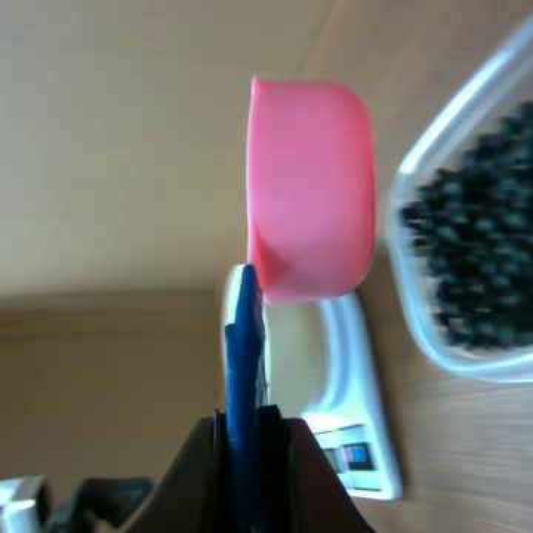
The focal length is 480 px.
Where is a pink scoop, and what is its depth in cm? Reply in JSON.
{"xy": [311, 175], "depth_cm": 12.5}
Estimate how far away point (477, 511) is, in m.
0.31
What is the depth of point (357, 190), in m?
0.12
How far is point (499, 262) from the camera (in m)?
0.22
